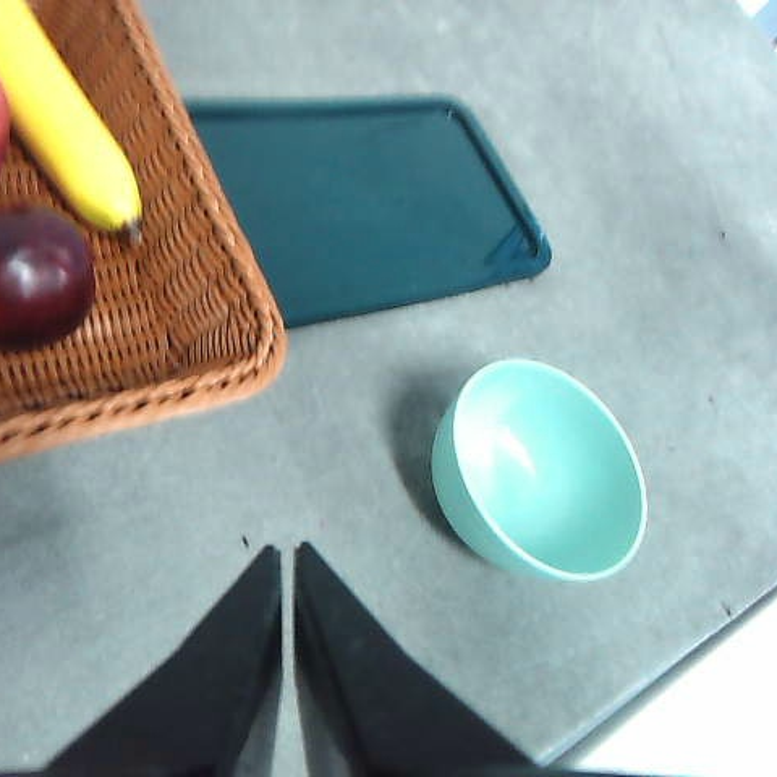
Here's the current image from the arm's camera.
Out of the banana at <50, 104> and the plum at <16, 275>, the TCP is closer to the plum.
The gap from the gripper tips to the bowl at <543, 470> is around 0.355 meters.
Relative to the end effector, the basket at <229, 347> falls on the left.
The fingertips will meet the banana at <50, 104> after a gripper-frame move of 0.116 meters left, 0.075 meters up and 0.277 meters forward.
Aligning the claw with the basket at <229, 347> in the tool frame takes 0.029 meters left and 0.031 meters down.
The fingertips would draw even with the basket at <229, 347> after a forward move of 0.224 meters.
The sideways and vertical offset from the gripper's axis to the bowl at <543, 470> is 0.152 meters right and 0.130 meters down.
